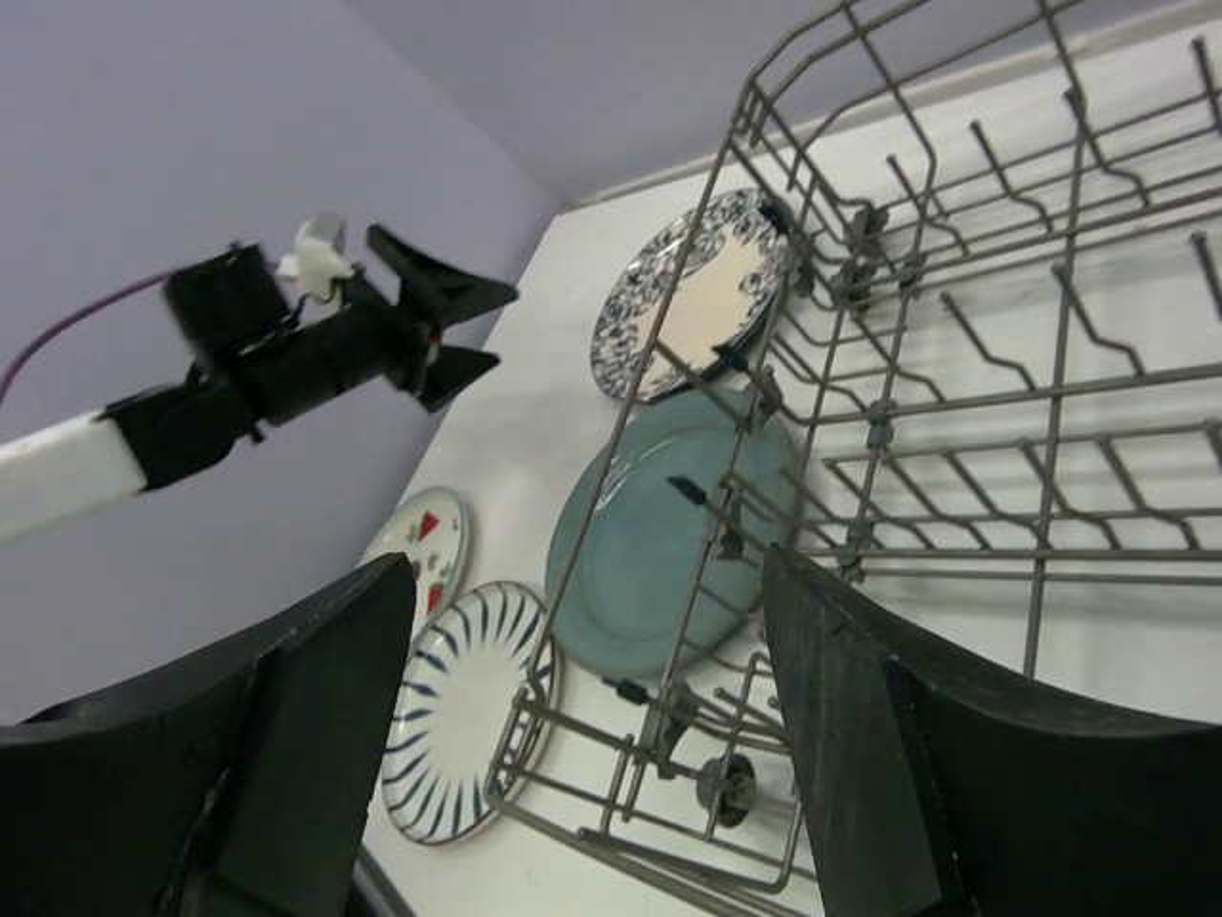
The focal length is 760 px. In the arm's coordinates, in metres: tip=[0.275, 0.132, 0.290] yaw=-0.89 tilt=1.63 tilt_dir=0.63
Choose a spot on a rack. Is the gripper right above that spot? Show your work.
Rack: at (986, 354)
Where the gripper would land: (1045, 871)
Gap right in the image ≈ 0.073 m (as if seen from straight overhead; perspective puts the point's pixel left of the landing spot)
Gap up in the image ≈ 0.248 m
Image right, in the arm's axes = (cos(yaw), sin(yaw)) = (cos(-0.89), sin(-0.89)) = (0.629, -0.777)
Image up, in the arm's axes = (-sin(yaw), cos(yaw)) = (0.777, 0.629)
Move = gap right * image right + gap up * image up = 0.073 * (0.629, -0.777) + 0.248 * (0.777, 0.629) = (0.239, 0.099) m
Goal = tip + move = (0.275, 0.132) + (0.239, 0.099) = (0.514, 0.231) m
Length of the move = sqrt(0.239^2 + 0.099^2) = 0.259 m
Lined up (within 0.02 m)? 0.259 >= 0.02, so no
